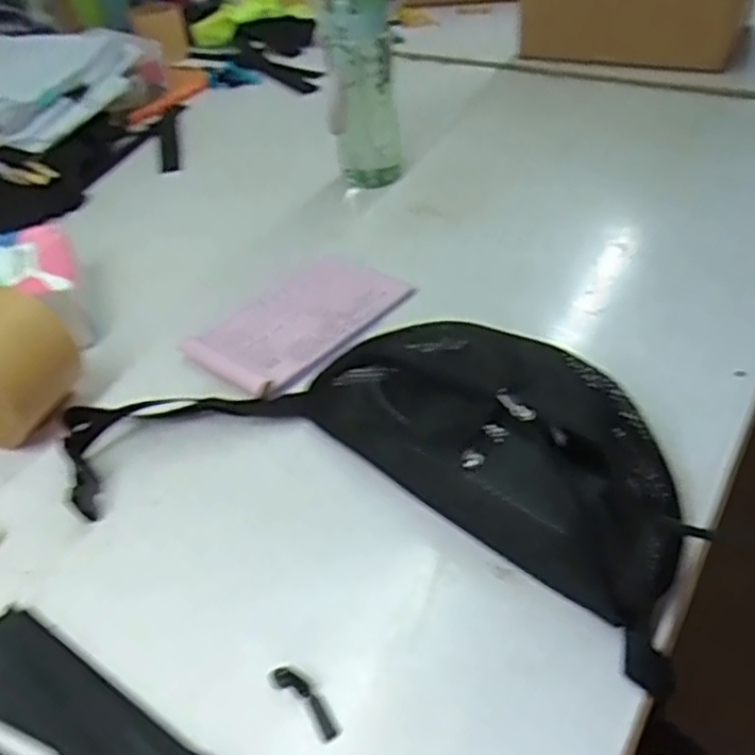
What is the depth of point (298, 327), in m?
0.632
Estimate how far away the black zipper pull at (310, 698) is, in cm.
39.8
